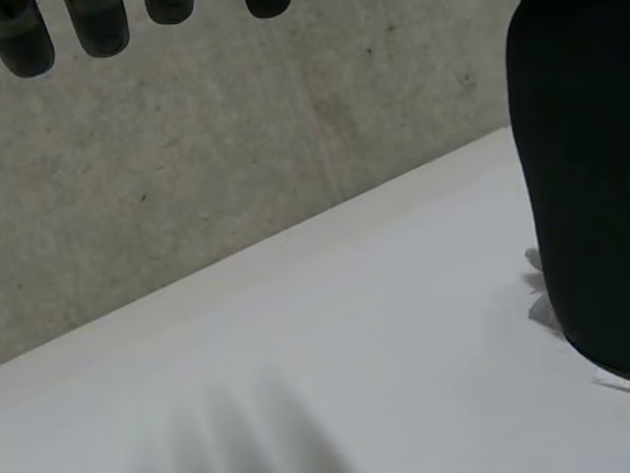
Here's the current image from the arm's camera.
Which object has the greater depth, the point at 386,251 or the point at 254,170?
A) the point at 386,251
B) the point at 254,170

B

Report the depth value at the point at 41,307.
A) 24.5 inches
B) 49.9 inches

A

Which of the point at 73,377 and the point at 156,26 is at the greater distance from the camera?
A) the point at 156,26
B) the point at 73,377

A

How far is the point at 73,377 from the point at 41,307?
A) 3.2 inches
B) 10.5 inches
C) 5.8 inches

C

